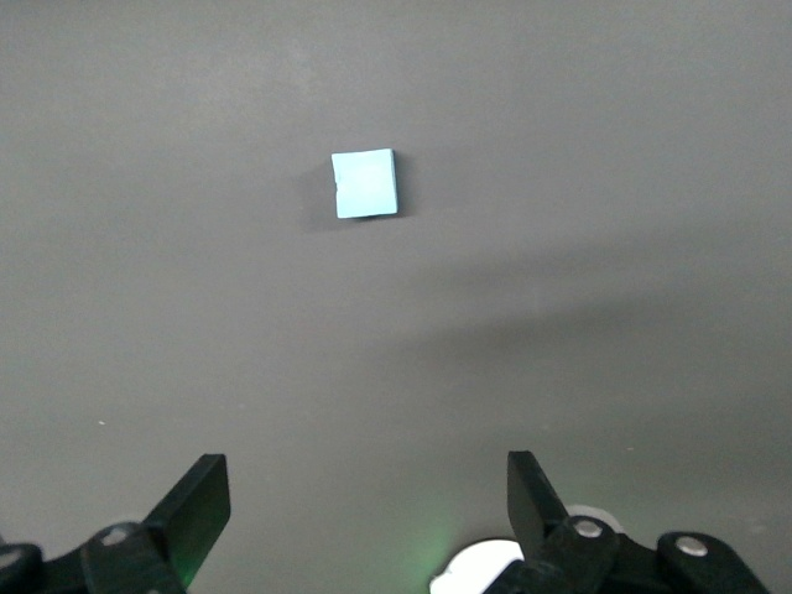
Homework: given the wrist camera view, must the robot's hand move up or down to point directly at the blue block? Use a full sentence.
In my own camera frame, to point at the blue block I have to go up.
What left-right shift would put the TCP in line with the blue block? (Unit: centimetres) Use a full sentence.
To line the gripper up with the blue block, it needs to move 2.5 cm to the left.
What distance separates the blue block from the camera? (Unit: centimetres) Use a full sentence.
The blue block has a depth from the camera of 46.5 cm.
